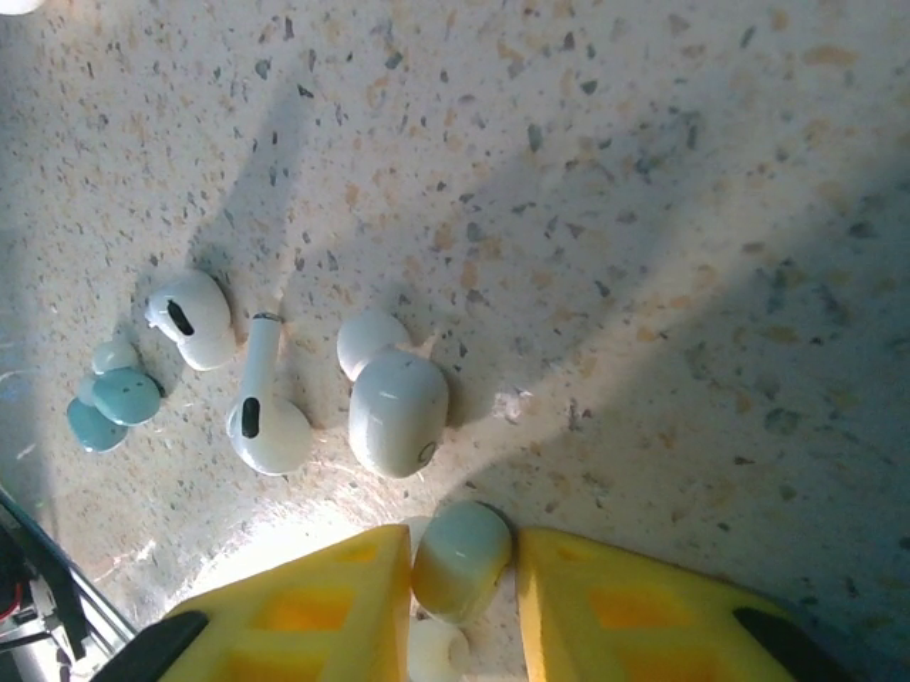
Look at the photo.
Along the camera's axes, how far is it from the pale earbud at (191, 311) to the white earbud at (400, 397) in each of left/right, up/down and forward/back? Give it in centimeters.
4.8 cm to the right, 1.5 cm down, 3.3 cm back

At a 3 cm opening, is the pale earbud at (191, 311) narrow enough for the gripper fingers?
yep

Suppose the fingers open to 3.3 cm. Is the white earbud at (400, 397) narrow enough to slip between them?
yep

